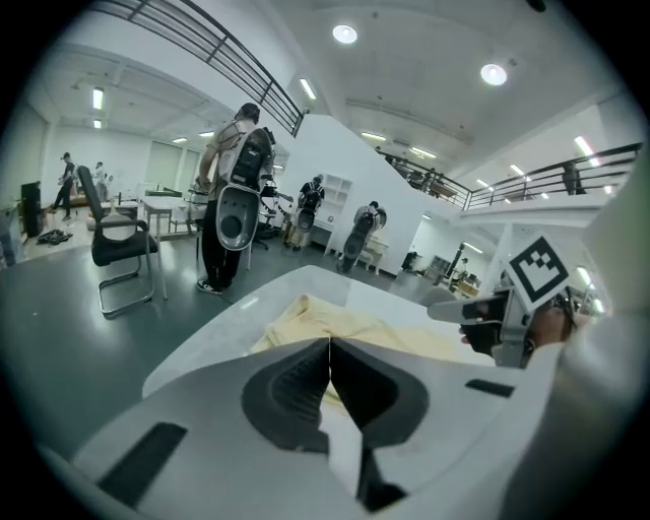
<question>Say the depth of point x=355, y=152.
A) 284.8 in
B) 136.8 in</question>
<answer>B</answer>
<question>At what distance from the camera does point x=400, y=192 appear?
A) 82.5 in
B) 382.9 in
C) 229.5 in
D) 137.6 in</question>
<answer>D</answer>
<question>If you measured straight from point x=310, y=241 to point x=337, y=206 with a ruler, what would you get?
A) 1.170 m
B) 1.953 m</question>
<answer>A</answer>
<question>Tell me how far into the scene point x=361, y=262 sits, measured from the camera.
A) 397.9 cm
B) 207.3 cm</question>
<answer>A</answer>
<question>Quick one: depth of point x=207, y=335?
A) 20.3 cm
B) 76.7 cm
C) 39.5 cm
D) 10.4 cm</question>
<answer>A</answer>
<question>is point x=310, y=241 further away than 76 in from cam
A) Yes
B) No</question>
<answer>A</answer>
